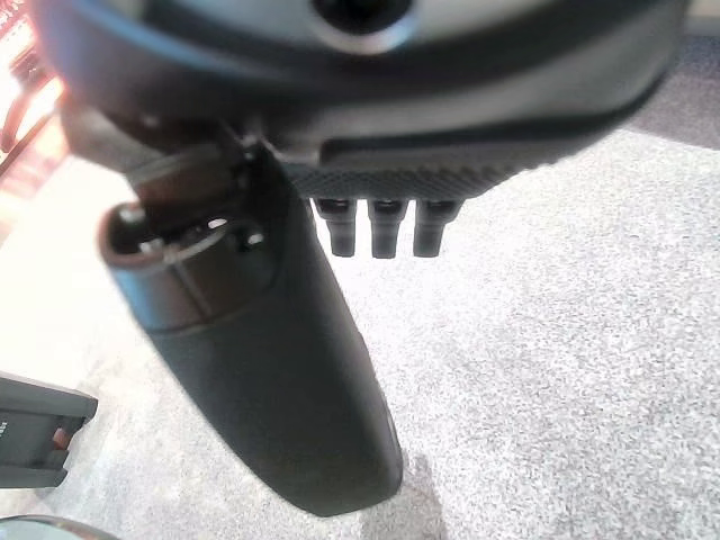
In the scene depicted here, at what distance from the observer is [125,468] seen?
68.3cm

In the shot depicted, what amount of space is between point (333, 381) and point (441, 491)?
1.322ft

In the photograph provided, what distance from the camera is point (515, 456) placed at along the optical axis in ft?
1.218

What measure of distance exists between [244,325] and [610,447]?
413 millimetres

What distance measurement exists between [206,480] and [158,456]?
159 millimetres

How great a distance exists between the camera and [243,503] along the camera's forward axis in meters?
0.511

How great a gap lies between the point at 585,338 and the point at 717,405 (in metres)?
0.117

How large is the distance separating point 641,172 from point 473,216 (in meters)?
0.211

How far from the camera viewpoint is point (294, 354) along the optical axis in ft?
0.209

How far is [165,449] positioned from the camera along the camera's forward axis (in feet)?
2.134

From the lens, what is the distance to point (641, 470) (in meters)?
0.314

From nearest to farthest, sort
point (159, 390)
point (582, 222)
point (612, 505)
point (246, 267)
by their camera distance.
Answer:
point (246, 267), point (612, 505), point (582, 222), point (159, 390)

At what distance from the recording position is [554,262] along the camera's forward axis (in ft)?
1.433

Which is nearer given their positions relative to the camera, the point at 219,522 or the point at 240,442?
the point at 240,442

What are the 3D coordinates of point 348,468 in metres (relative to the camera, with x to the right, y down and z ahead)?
(-0.003, 0.047, 0.086)

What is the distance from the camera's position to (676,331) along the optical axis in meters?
0.343

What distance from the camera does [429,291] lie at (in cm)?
51.7

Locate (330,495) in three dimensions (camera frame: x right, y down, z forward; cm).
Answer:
(-0.8, 5.7, 9.0)

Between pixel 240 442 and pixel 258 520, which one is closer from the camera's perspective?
pixel 240 442

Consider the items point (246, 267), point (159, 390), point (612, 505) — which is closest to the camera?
point (246, 267)

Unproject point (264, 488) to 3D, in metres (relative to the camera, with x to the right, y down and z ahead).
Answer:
(-0.141, 0.309, 0.506)

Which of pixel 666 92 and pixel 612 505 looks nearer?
pixel 612 505

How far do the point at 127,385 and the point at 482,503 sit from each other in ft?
2.678
